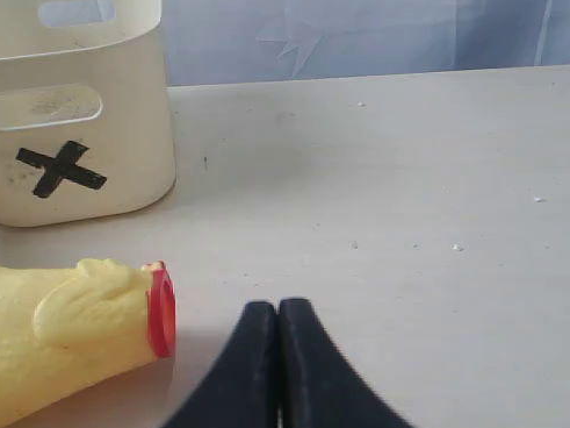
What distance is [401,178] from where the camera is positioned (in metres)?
0.49

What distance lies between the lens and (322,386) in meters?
0.08

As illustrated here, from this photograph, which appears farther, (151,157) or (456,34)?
(456,34)

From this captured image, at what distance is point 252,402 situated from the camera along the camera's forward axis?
0.265ft

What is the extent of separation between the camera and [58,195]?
0.43 metres

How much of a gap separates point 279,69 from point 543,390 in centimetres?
58.3

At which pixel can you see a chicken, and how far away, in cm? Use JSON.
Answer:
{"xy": [31, 341], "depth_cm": 27.2}

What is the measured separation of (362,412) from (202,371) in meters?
0.27

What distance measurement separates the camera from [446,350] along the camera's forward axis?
0.34 meters

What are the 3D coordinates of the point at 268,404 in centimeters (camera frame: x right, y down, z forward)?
(-0.2, 2.9, 8.9)

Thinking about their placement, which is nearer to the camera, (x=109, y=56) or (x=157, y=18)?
(x=109, y=56)

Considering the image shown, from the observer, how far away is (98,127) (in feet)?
1.26

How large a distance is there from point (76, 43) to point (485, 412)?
507 millimetres

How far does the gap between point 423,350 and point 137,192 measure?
0.23 m

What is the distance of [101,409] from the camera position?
315 mm

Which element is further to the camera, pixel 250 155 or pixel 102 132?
pixel 250 155

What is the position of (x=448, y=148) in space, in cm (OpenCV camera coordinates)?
(15.1, -6.1, 53.1)

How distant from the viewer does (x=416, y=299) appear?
37.6 centimetres
